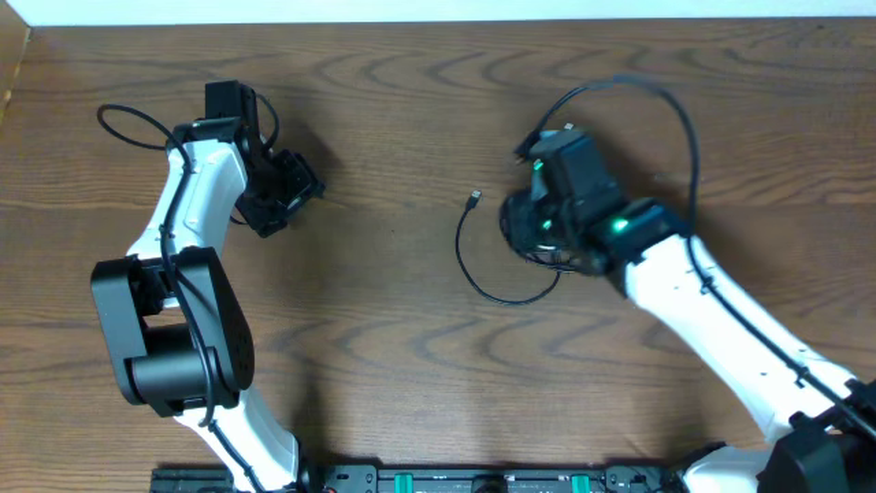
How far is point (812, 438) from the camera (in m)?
0.403
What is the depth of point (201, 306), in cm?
47.6
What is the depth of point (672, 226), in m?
0.541
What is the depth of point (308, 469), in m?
0.714
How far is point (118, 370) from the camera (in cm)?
48.4
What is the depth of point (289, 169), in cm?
81.8
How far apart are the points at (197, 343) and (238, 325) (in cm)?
4.4
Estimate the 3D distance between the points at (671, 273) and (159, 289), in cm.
41.8
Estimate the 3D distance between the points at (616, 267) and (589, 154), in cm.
11.1
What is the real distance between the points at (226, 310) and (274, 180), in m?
0.308
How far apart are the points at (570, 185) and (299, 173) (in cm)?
37.7
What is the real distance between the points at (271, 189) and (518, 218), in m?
0.304
